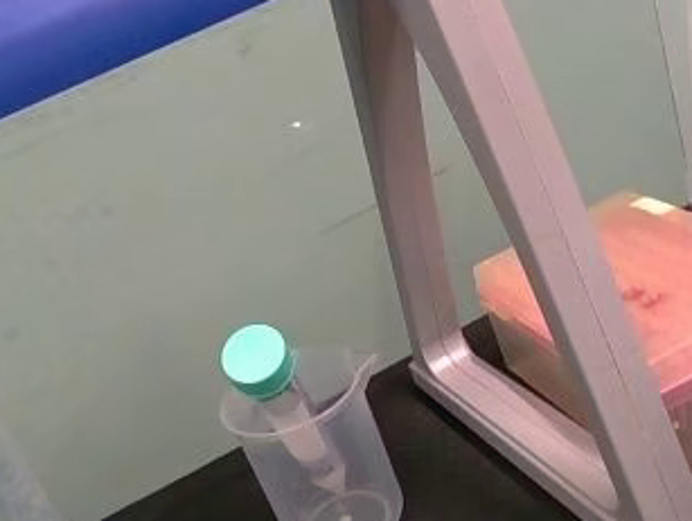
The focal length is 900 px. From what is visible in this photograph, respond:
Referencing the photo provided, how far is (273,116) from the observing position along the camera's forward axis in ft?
2.206

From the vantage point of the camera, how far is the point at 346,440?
0.314 m

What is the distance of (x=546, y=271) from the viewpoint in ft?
0.839

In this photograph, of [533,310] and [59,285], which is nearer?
[533,310]

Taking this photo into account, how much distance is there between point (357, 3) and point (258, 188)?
387 mm

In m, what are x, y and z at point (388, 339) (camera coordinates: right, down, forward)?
(0.035, 0.068, 0.771)

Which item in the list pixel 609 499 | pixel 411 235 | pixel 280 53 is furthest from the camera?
pixel 280 53

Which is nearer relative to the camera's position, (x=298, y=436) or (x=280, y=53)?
(x=298, y=436)

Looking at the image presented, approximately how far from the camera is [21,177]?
2.048 ft

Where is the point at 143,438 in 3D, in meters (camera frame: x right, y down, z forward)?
(-0.168, 0.147, 0.725)

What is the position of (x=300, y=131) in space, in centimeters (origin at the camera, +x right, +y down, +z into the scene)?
(-3.5, -9.7, 68.3)

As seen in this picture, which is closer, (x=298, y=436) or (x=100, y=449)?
(x=298, y=436)

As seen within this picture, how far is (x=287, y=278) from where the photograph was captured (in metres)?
0.716

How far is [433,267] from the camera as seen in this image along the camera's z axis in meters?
0.375

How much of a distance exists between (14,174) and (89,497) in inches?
11.00

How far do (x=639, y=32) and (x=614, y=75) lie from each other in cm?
4.0

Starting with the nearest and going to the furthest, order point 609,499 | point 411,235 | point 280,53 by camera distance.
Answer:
point 609,499 → point 411,235 → point 280,53

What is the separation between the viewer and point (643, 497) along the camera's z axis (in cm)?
26.6

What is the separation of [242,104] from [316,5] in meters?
0.089

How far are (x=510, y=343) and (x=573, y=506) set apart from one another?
79 millimetres

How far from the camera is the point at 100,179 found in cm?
64.3

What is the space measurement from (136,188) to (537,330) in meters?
0.400

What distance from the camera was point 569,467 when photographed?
1.057 ft
